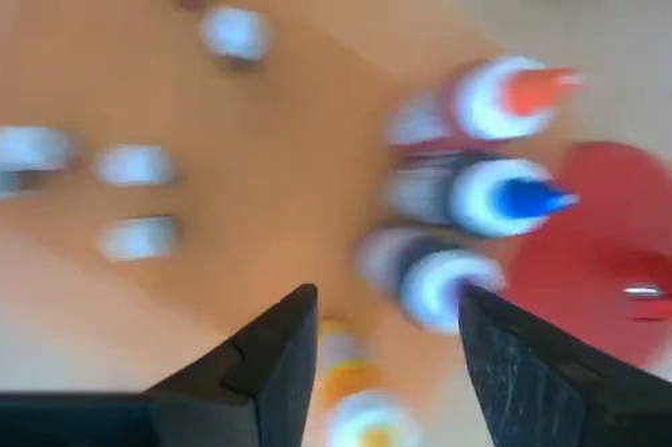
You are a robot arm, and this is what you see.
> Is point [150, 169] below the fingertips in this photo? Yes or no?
no
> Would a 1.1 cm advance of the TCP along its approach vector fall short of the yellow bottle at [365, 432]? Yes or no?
yes
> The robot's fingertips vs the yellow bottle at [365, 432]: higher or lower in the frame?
higher
